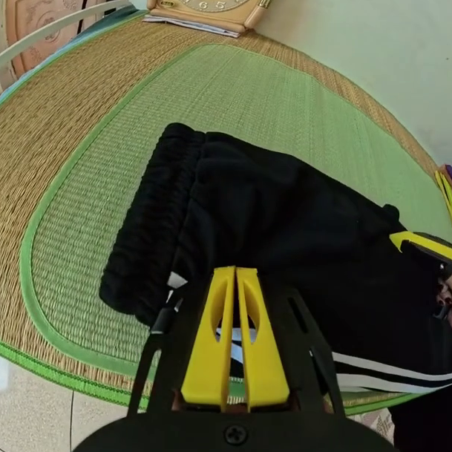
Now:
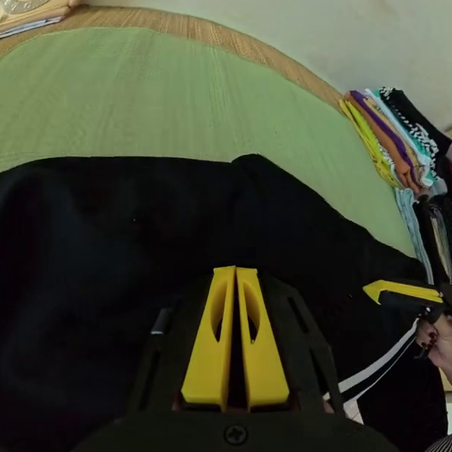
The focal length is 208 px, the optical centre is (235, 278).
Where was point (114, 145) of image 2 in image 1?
[318, 164]
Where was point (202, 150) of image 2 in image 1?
[363, 189]
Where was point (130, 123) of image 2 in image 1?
[324, 153]
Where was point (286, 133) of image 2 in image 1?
[404, 193]
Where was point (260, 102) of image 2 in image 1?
[389, 165]
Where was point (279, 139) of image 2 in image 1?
[400, 196]
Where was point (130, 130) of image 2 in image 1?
[325, 158]
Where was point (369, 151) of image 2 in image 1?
out of view
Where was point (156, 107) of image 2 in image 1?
[336, 148]
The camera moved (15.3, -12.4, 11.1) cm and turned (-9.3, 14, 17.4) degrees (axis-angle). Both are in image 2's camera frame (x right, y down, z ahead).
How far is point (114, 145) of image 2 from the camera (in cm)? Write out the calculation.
In image 1: (318, 164)
Lens distortion: too large to triangulate
Estimated depth ≈ 21.0 cm
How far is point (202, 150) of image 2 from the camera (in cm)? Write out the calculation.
In image 1: (363, 189)
Lens distortion: too large to triangulate
Estimated depth ≈ 27.0 cm
